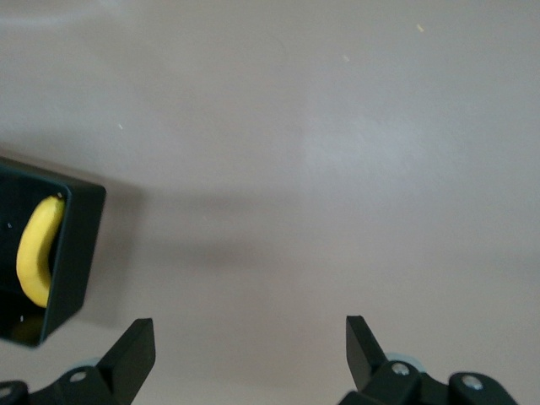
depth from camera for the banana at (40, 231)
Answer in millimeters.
About 482 millimeters.
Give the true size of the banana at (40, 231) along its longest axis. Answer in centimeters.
About 16.2 centimeters.
